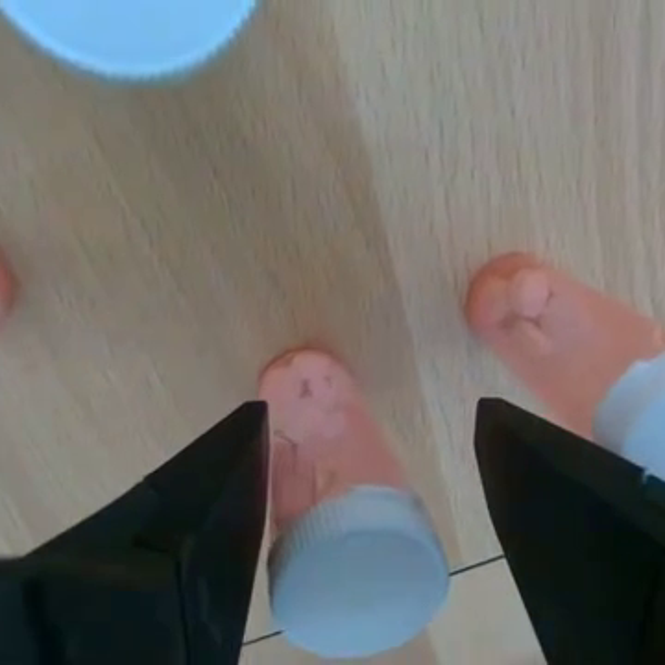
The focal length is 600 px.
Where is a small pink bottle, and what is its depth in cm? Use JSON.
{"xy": [357, 556], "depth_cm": 8.1}
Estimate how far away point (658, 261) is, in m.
0.141
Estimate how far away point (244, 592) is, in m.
0.088
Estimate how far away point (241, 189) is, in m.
0.119
